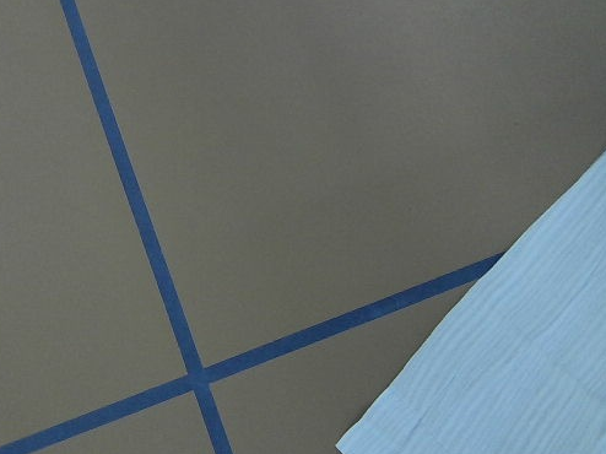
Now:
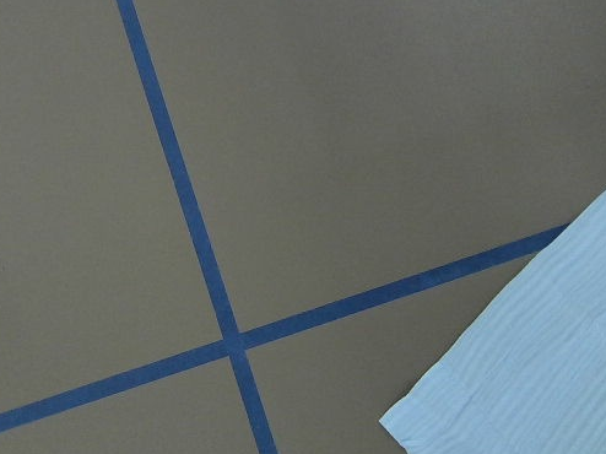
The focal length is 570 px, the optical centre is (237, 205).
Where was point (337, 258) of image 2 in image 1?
[291, 294]
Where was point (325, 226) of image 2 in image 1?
[279, 264]
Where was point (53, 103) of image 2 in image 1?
[26, 162]
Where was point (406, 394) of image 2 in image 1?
[359, 419]
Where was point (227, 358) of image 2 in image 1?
[192, 393]
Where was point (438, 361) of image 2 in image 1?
[388, 386]
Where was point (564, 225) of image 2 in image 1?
[500, 254]
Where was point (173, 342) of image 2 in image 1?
[141, 380]
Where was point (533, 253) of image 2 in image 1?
[472, 281]
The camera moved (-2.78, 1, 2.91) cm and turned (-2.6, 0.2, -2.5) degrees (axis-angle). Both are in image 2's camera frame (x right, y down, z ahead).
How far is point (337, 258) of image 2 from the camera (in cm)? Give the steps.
Match in image 1: (291, 294)
Lens distortion: small
With the camera's turn undone = (291, 294) rotated by (2.6, -0.2, 2.5) degrees = (285, 270)
Disparity in x = 285 - 337 = -52 px
Pixels from centre = 285 - 237 = 48 px
Depth = (focal length × move right - pixels from centre × move ahead) / disparity = (570 × (-2.78) - 48 × 2.91) / (-52) = (-1584.6 - 139.68) / (-52) = -1724.28 / (-52) = 33.2 cm
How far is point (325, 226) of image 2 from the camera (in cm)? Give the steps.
Match in image 1: (279, 264)
Lens distortion: small
With the camera's turn undone = (279, 264) rotated by (2.6, -0.2, 2.5) degrees = (275, 240)
Disparity in x = 275 - 325 = -50 px
Pixels from centre = 275 - 237 = 38 px
Depth = (focal length × move right - pixels from centre × move ahead) / disparity = (570 × (-2.78) - 38 × 2.91) / (-50) = (-1584.6 - 110.58) / (-50) = -1695.18 / (-50) = 33.9 cm
